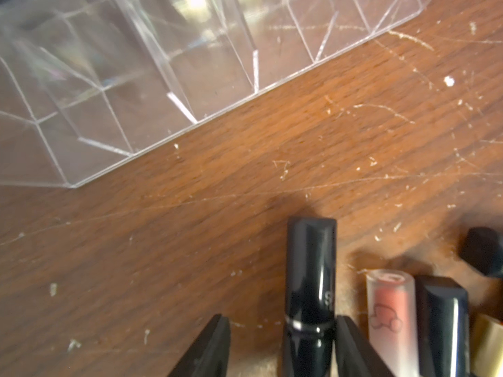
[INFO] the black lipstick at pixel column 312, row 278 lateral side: right
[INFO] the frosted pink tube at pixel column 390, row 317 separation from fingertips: 4.4 centimeters
